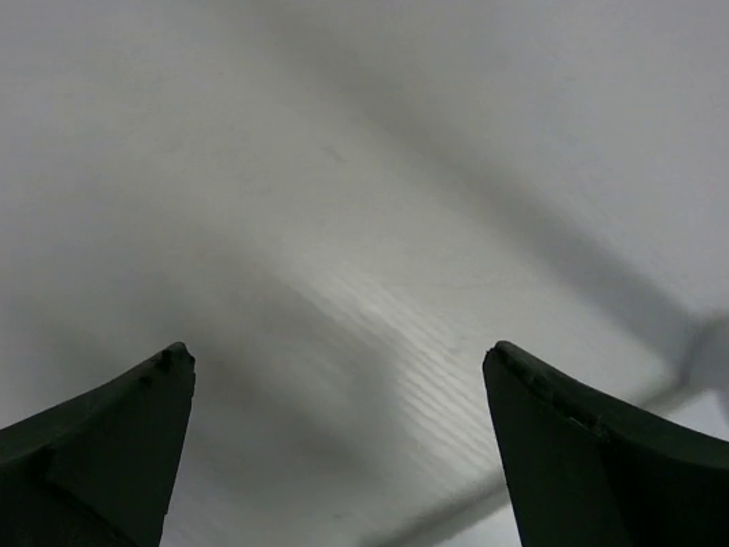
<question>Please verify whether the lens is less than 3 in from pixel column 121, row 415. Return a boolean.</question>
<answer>false</answer>
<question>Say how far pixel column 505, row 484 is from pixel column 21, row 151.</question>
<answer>approx. 9.3 in</answer>
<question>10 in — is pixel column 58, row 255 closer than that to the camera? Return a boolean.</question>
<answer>true</answer>
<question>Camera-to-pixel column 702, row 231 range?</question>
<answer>approx. 9.6 in</answer>
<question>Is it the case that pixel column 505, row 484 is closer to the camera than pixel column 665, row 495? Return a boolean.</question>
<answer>false</answer>
